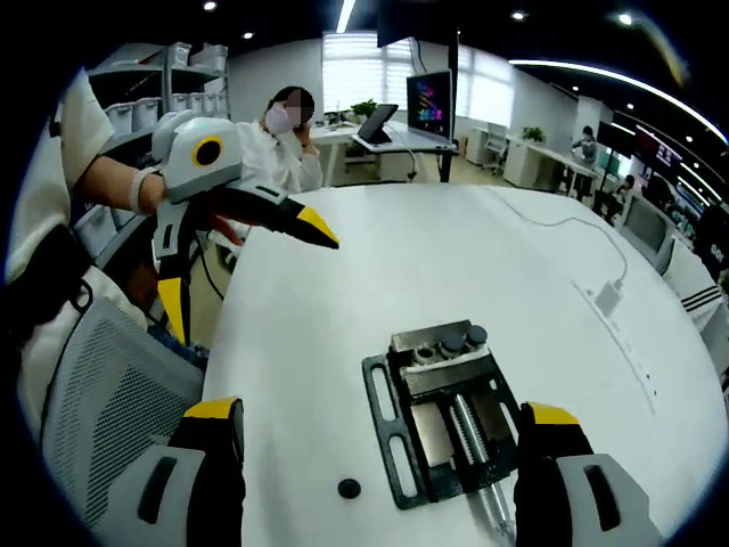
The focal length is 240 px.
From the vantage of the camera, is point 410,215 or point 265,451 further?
point 410,215

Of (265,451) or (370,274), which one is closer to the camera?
(265,451)

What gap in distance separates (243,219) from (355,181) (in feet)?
9.766

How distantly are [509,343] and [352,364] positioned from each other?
0.183 m

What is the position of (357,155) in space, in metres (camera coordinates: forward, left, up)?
(3.466, 0.310, 2.193)

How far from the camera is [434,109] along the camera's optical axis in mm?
597

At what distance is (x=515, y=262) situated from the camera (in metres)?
0.368

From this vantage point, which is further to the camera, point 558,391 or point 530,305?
point 530,305

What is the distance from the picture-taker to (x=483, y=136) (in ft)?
10.571

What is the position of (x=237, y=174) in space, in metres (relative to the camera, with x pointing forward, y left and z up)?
(0.183, 0.132, 0.110)

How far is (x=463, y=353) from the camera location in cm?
18.9

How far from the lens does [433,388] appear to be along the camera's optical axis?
6.81 inches

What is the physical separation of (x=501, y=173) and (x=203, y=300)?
4.530 m

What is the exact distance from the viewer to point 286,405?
0.200 meters

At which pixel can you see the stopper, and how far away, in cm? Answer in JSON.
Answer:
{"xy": [350, 489], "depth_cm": 14.2}

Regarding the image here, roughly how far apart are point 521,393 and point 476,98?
481.9 centimetres

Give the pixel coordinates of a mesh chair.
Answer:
[115,399]

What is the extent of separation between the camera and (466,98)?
3048mm

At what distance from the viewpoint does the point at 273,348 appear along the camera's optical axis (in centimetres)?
24.7
